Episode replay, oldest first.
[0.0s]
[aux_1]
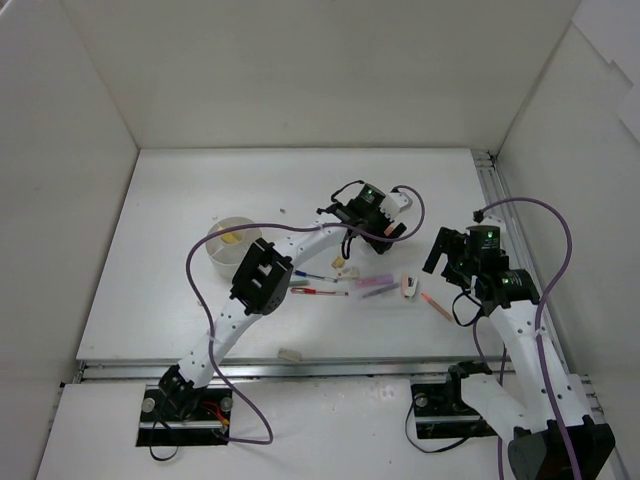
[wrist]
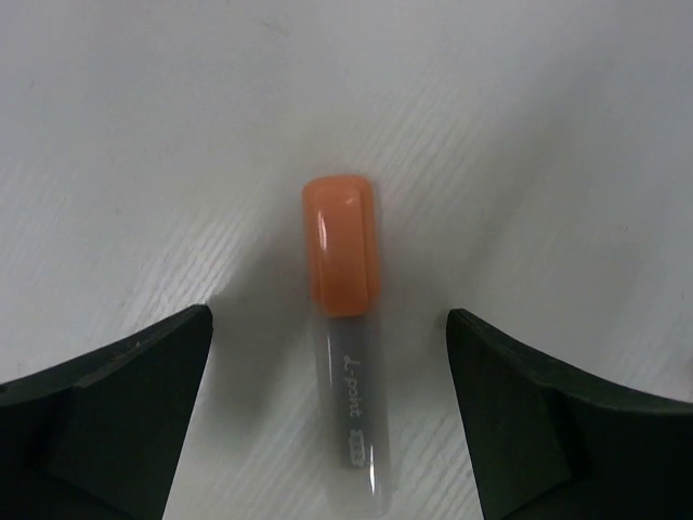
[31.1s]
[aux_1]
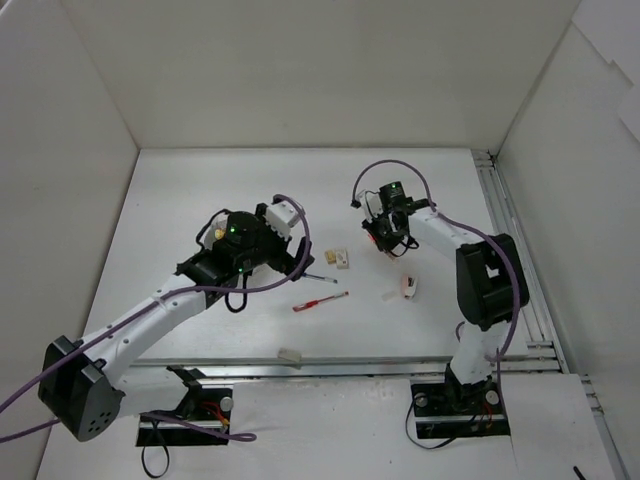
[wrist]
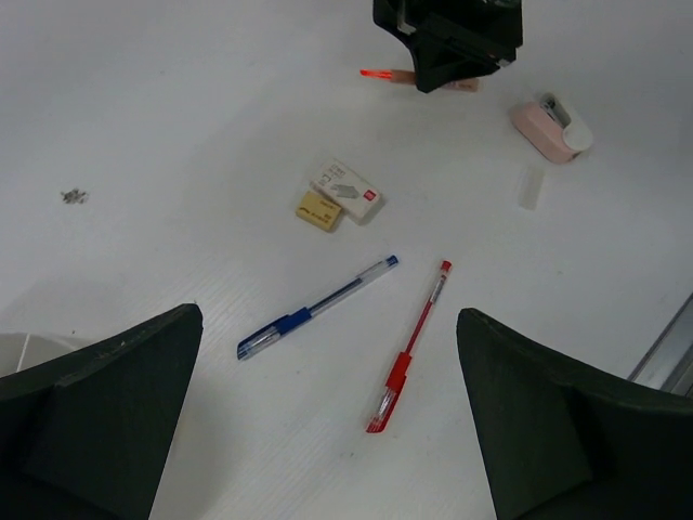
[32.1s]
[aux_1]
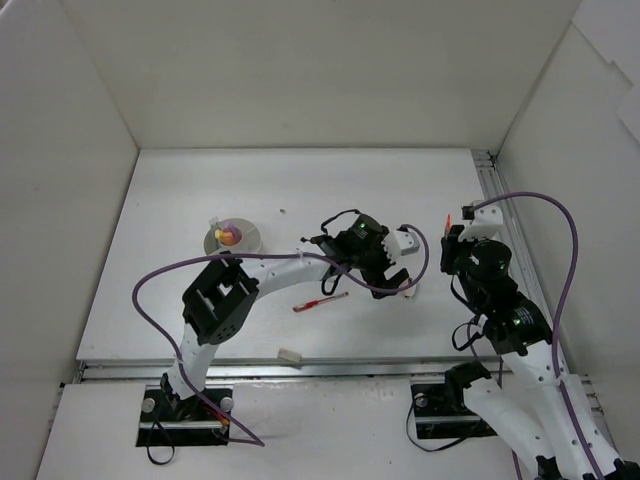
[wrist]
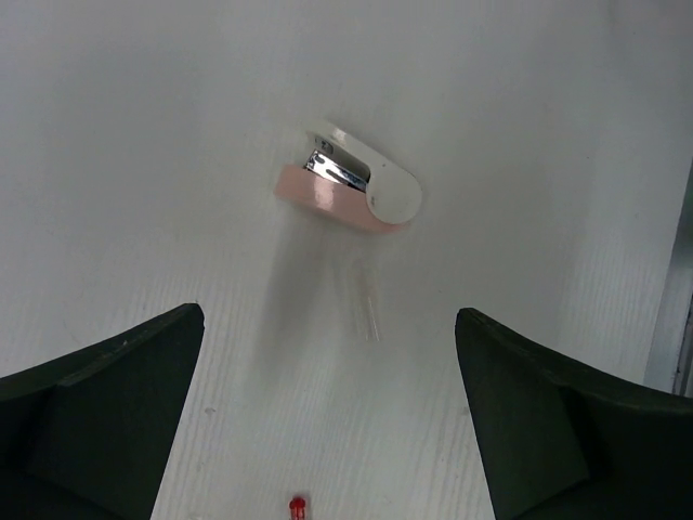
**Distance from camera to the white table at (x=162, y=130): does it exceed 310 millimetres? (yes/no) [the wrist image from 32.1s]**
No

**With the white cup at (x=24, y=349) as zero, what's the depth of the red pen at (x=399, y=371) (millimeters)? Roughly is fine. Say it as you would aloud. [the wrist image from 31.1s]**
Eighty-four millimetres

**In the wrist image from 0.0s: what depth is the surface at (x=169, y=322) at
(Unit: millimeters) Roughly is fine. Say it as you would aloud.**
One hundred twenty-four millimetres

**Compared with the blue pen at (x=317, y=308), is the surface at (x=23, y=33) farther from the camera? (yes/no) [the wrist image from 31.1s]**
Yes

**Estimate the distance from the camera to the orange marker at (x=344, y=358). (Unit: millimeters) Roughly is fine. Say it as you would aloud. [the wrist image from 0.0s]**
One hundred forty-four millimetres

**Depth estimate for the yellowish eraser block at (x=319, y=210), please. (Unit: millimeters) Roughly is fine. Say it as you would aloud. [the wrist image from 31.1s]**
Three hundred forty-nine millimetres

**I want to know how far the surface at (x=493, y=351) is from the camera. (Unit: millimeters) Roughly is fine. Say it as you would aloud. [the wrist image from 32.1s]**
One hundred twelve millimetres

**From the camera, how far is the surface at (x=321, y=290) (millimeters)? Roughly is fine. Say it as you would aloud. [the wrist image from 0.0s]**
One hundred thirty-four millimetres

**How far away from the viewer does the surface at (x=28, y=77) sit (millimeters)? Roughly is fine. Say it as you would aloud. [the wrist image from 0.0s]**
One hundred forty-two millimetres

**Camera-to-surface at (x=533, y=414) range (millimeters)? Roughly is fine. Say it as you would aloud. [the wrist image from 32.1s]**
Eighty-nine millimetres

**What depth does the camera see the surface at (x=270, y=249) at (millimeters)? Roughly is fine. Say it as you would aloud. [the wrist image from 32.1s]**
Two hundred thirteen millimetres

